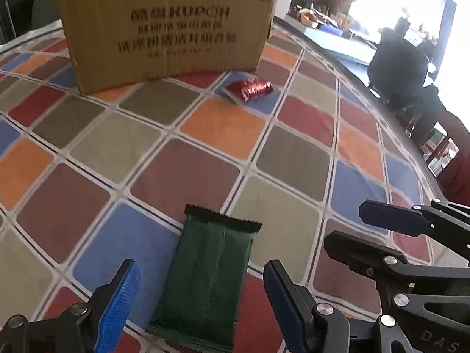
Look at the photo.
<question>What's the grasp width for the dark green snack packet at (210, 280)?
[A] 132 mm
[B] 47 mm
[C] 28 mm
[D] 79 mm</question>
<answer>[B]</answer>
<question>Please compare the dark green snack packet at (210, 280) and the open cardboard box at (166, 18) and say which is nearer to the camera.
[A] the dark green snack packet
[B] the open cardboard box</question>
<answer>[A]</answer>
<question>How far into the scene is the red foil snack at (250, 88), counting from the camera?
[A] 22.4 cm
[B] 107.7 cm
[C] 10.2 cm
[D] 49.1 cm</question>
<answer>[A]</answer>
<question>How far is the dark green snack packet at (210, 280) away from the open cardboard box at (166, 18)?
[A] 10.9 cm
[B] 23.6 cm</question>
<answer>[B]</answer>
